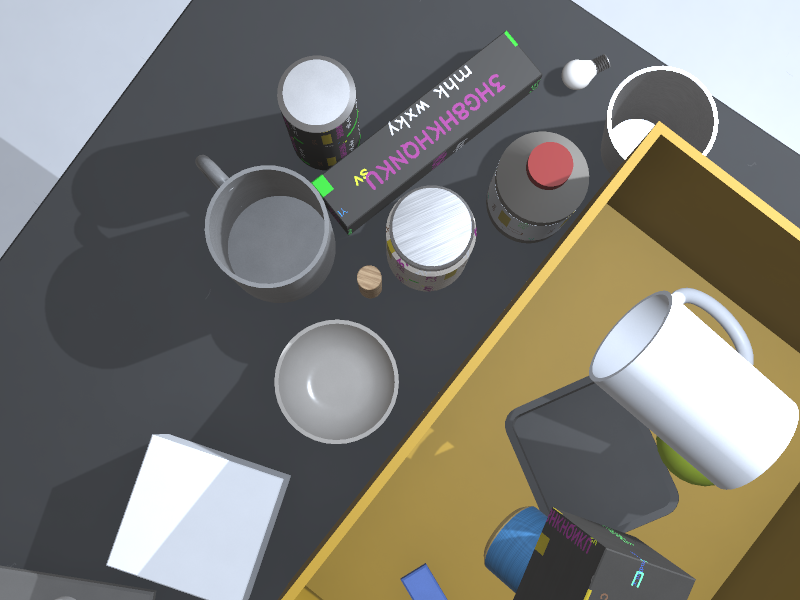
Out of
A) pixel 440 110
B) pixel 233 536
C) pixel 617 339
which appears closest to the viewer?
pixel 617 339

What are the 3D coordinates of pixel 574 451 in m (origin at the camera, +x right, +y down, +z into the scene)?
(0.123, 0.107, 0.891)

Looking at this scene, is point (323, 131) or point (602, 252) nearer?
point (323, 131)

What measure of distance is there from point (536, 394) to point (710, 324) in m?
0.143

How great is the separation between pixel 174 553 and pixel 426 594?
187mm

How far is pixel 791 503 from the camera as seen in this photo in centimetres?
93.3

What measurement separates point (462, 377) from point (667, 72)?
0.295 meters

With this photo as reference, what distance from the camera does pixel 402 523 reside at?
3.105 feet

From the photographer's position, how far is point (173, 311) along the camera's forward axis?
0.964 m

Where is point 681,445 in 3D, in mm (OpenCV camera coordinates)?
(171, 88, 767)

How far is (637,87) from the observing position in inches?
35.85

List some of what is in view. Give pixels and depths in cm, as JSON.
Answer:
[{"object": "mug", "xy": [268, 231], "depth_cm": 96.7}, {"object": "bottle", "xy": [536, 187], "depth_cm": 85.0}]

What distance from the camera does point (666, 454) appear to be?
847 millimetres

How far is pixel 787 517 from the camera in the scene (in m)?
0.919

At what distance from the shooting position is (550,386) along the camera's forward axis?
0.957m

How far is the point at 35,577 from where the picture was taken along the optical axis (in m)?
0.929

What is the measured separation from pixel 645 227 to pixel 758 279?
0.111 meters

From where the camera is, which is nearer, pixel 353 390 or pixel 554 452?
pixel 554 452
